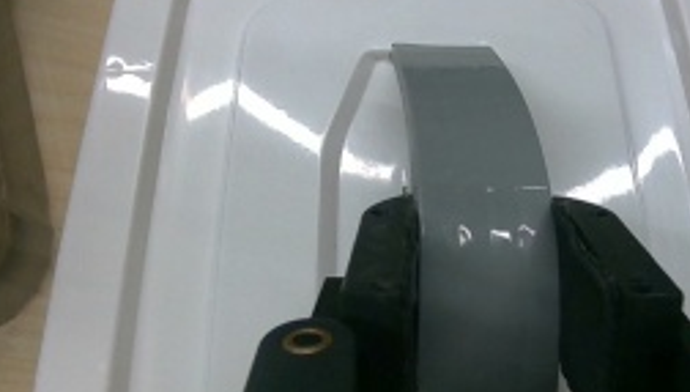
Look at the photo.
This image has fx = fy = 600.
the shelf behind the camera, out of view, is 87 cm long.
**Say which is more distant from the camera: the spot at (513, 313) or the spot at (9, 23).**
the spot at (9, 23)

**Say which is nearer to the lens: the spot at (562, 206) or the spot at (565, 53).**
the spot at (562, 206)

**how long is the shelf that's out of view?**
the shelf is 87 cm long.

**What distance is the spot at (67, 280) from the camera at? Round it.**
approx. 6 inches

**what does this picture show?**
a black gripper holds a smooth grey curved object over a shiny white plastic surface with raised edges, with some wood-coloured surface at the left.

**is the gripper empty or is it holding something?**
it's holding something, with its jaws closed on a grey curved object.

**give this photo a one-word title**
gripped

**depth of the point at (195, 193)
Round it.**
approx. 6 inches

